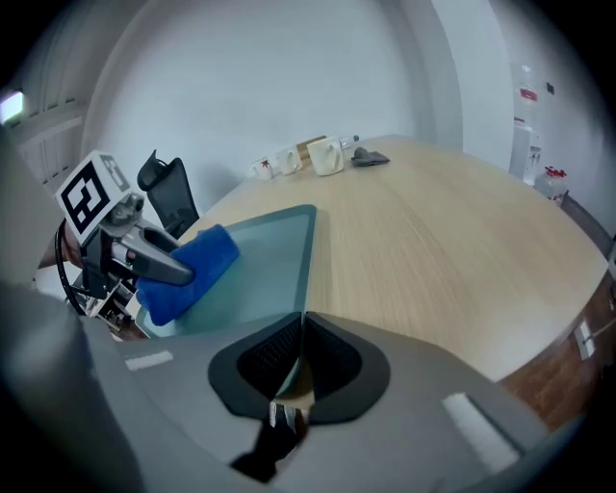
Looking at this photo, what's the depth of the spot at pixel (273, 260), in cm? 17.9 cm.
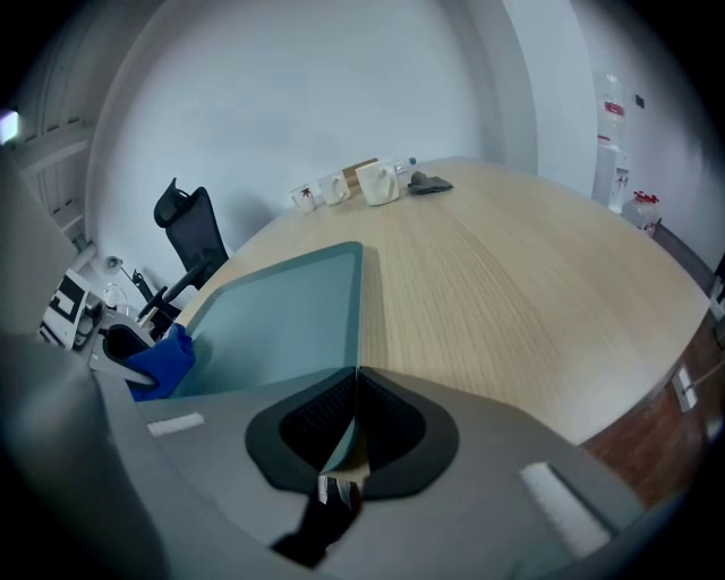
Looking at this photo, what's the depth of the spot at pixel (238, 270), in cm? 37.5 cm.
